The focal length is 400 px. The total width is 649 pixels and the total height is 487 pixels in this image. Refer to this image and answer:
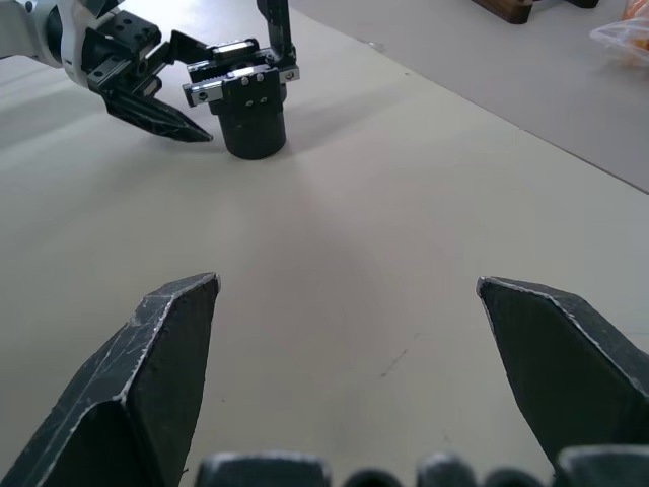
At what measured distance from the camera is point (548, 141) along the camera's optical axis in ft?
0.983

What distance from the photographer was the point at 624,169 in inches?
10.85

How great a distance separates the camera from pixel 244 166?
0.290m

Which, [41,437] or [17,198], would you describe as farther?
[17,198]

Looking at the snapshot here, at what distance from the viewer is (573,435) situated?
70mm

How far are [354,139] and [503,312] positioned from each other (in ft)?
0.766

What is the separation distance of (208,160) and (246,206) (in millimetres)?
61

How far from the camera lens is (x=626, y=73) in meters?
0.363

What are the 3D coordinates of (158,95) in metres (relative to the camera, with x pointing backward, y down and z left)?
(-0.354, -0.128, 0.148)

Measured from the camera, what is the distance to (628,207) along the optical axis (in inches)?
9.89

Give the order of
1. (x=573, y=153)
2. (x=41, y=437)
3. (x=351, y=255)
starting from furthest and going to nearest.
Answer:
(x=573, y=153), (x=351, y=255), (x=41, y=437)

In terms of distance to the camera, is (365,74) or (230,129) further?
(365,74)

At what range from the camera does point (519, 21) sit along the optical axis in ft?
1.432

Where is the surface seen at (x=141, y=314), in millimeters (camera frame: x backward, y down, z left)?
(-71, 13, 33)

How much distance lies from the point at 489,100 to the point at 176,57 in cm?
26.5

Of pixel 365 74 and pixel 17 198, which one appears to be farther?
pixel 365 74

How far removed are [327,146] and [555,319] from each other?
0.247m

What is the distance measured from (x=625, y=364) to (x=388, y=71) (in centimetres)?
36.2

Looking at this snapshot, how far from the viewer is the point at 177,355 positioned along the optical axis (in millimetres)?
74

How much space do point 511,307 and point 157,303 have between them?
0.075 m

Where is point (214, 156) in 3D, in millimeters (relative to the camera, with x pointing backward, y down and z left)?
(-299, -62, 83)

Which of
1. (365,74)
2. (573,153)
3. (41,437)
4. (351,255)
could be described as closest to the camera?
(41,437)

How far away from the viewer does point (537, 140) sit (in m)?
0.299
